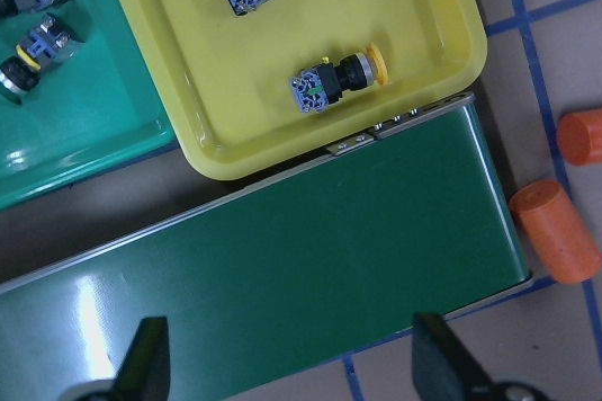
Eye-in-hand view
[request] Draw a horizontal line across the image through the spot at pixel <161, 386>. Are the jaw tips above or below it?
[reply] above
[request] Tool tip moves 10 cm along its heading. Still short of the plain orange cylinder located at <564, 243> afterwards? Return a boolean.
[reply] true
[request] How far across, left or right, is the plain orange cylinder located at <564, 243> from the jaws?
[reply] 25.5 cm to the right
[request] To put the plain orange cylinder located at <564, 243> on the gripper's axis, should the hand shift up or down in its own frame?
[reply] down
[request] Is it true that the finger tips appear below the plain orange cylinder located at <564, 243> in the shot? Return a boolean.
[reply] true
